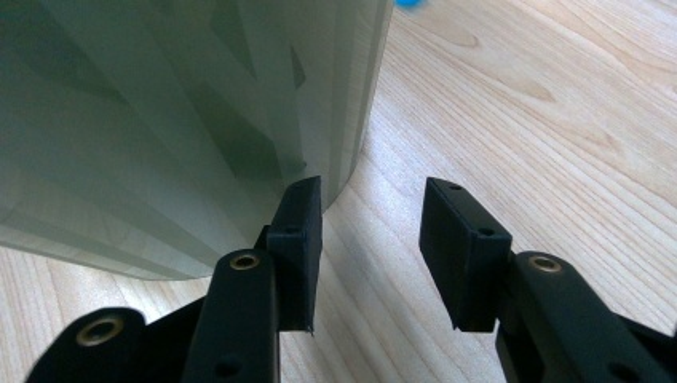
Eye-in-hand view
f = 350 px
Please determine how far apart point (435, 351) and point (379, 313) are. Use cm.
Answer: 2.3 centimeters.
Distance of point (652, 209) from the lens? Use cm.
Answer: 14.4 centimeters.
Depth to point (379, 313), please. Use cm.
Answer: 12.8 centimeters.
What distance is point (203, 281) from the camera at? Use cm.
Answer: 12.2 centimeters.
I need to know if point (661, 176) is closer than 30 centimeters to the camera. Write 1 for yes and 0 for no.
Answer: 1
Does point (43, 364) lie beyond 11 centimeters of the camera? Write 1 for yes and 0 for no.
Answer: 0
